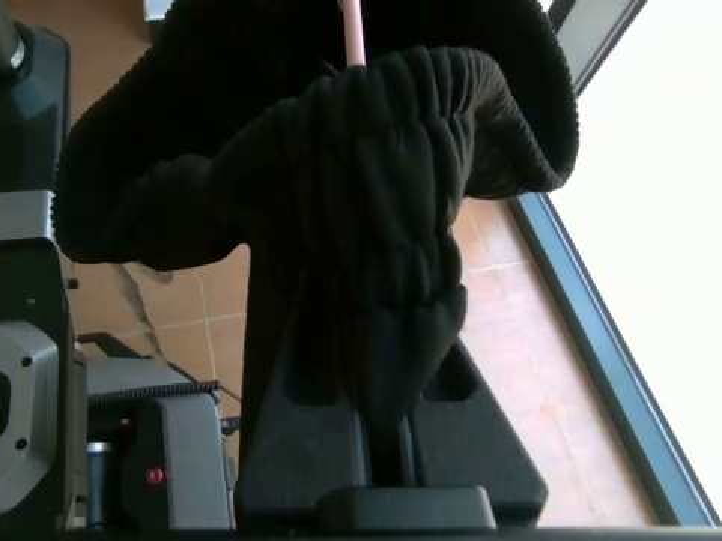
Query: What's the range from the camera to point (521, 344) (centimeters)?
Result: 129.8 cm
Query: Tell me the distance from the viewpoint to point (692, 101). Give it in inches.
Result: 45.3 in
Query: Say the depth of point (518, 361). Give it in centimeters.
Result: 127.7 cm
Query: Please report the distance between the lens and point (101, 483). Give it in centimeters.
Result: 83.4 cm
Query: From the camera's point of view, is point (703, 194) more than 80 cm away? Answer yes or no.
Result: yes
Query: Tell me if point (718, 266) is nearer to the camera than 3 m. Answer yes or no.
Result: yes
